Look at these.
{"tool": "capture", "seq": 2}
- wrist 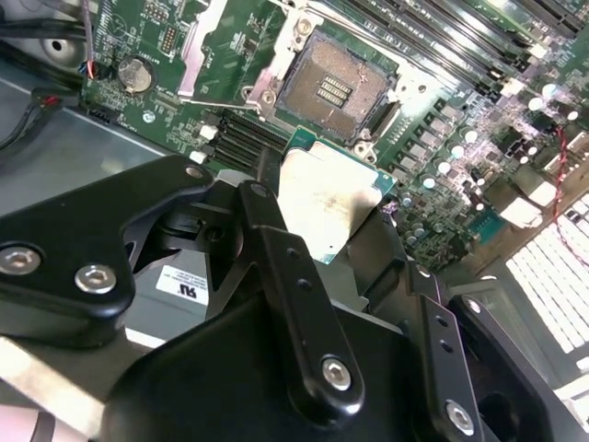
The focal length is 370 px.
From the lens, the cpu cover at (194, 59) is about 17 centimetres away.
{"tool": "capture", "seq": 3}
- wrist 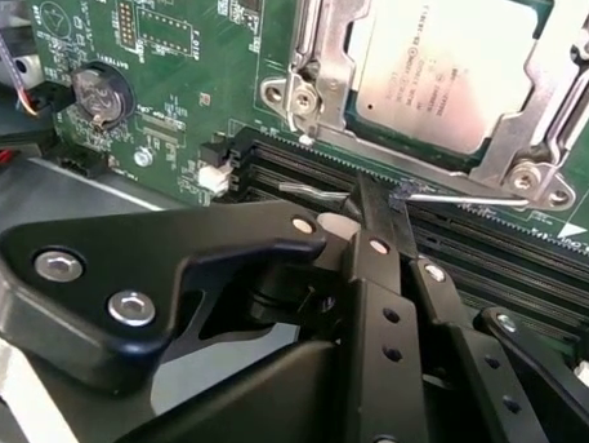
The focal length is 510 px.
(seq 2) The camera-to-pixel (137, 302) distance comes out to 16 centimetres.
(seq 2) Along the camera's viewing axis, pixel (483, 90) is 22 centimetres out.
